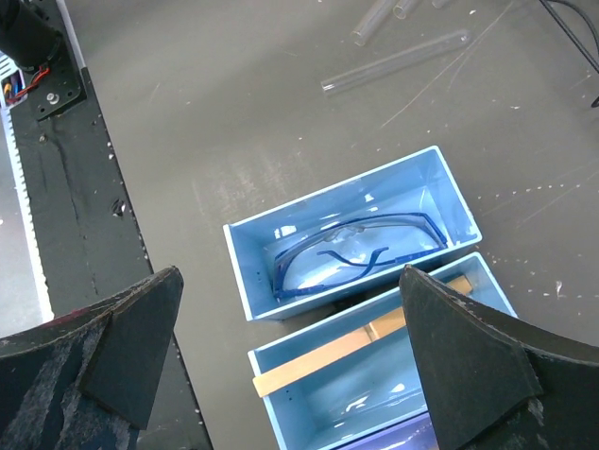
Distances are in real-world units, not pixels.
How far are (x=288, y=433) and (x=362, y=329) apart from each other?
84 millimetres

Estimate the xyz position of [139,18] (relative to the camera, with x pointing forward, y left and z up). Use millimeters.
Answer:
(472, 205, 265)

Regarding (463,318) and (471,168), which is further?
(471,168)

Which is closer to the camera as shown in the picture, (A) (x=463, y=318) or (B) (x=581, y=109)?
(A) (x=463, y=318)

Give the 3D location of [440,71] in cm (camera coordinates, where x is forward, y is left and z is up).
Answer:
(35.6, -13.6, 14.8)

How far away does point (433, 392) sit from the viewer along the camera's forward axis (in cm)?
11.5

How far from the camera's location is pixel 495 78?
1.121 ft

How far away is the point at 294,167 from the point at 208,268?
12.9 centimetres

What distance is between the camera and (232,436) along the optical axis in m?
0.31

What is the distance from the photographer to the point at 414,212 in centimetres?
32.1

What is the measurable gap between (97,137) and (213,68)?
0.517 feet

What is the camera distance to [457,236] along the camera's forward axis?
282mm

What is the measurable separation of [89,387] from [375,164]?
0.994 feet

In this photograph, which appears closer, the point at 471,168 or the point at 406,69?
the point at 471,168

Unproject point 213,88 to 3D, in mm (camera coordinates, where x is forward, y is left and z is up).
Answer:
(413, 96, 152)

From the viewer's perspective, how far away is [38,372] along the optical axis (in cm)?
6.7

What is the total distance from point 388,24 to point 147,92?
0.923 feet

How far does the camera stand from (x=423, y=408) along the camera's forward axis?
220 millimetres

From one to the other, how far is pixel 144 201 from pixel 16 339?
1.102ft

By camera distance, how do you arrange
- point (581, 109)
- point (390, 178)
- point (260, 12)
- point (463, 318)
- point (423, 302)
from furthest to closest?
1. point (260, 12)
2. point (581, 109)
3. point (390, 178)
4. point (423, 302)
5. point (463, 318)

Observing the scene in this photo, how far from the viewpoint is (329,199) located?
0.29 metres

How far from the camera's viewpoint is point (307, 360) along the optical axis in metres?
0.25

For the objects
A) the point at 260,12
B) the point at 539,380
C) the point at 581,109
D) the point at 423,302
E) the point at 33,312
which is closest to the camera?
the point at 539,380
